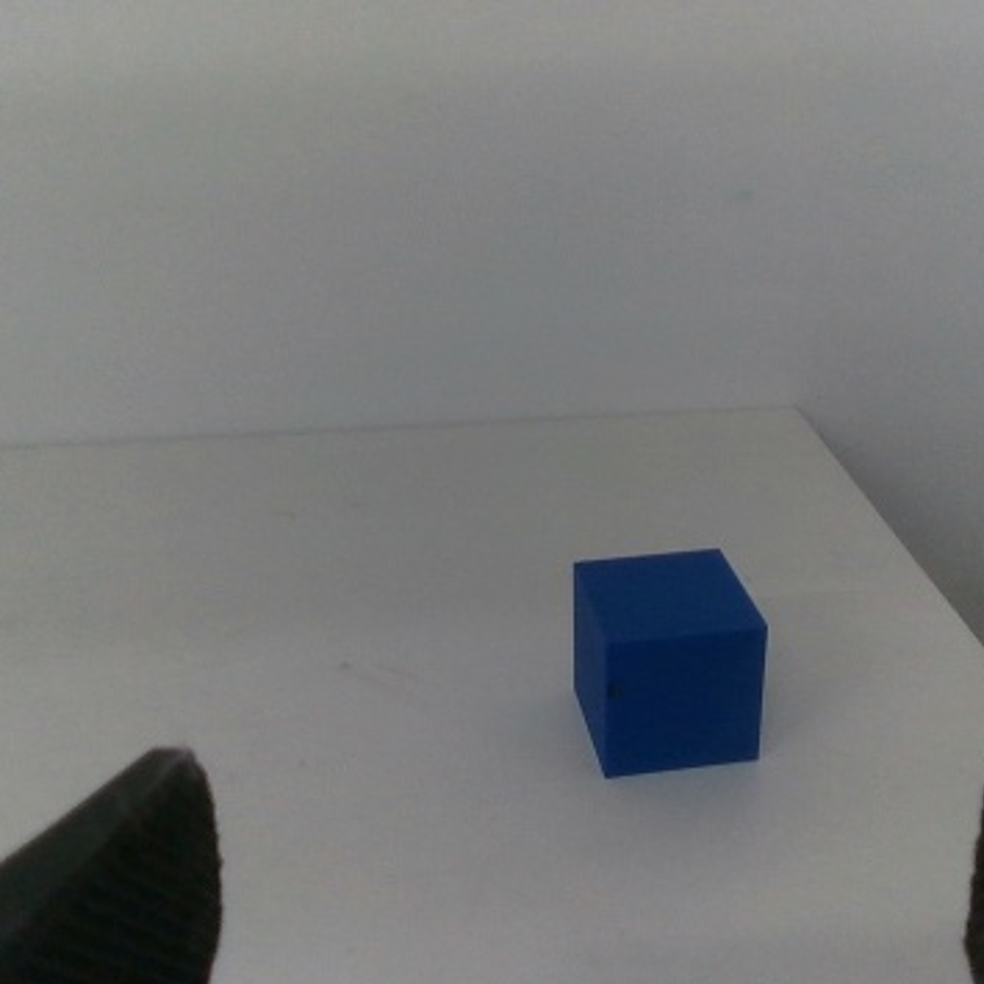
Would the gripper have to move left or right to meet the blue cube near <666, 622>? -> right
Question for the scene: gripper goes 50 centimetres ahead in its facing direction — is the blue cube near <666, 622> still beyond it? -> no
